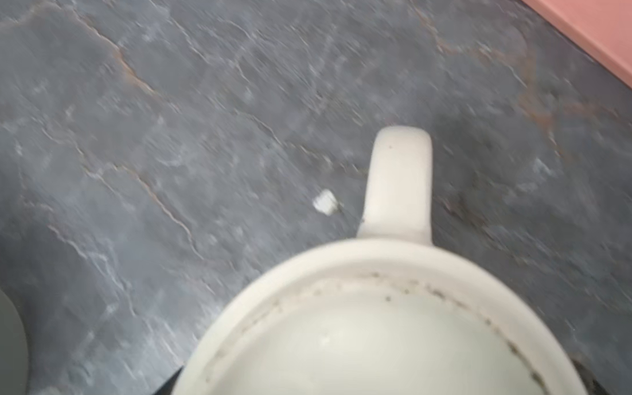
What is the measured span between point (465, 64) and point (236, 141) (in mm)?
103

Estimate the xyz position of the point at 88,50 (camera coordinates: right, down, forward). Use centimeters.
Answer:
(-10.4, -6.6, 19.7)

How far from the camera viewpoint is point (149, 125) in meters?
0.183

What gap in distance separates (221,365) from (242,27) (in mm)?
149

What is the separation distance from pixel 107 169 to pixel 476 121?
0.159 m

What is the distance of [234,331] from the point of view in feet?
0.243

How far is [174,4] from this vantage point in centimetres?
19.1

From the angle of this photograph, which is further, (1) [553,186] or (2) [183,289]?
(2) [183,289]

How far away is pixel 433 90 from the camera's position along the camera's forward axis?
157 mm

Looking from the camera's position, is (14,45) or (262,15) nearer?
(262,15)

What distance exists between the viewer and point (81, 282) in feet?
0.581

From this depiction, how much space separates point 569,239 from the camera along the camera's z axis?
0.136 meters

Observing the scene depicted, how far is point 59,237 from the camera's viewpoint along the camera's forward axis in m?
0.183

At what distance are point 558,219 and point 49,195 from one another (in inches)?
8.33

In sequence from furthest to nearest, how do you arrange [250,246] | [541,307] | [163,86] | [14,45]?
[14,45], [163,86], [250,246], [541,307]

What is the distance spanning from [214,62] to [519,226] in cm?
14.7

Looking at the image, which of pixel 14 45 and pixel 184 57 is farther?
pixel 14 45

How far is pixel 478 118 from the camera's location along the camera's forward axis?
15.1 cm

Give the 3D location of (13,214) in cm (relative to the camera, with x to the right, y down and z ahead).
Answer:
(-12.6, 0.6, 19.0)

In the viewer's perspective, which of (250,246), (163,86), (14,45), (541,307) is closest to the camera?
(541,307)

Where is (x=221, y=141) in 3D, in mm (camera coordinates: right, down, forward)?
(-39, -23, 174)

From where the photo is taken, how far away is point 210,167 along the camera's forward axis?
173 mm

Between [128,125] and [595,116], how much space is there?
199mm
